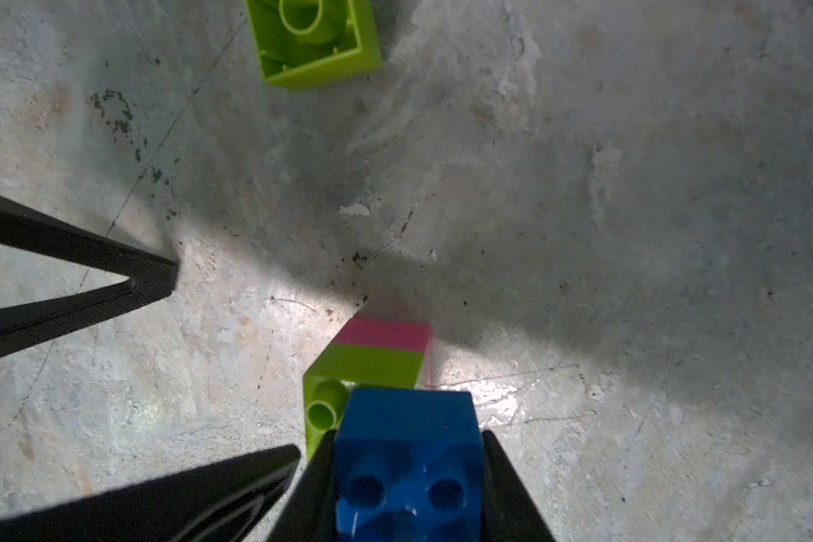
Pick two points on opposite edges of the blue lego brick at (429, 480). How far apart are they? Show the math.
Actual size ≈ 3.0 cm
Endpoints: (337, 480), (481, 480)
Apparent size = 481 - 337 = 144 px
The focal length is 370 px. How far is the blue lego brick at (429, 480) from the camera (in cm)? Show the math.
Distance from the camera = focal length * actual size / apparent size = 370 * 3.0 / 144 = 7.7 cm
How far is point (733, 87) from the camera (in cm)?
10.1
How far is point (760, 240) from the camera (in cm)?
10.6
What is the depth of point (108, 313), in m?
0.142
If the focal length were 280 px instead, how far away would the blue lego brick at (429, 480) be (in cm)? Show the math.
Distance from the camera = focal length * actual size / apparent size = 280 * 3.0 / 144 = 5.8 cm
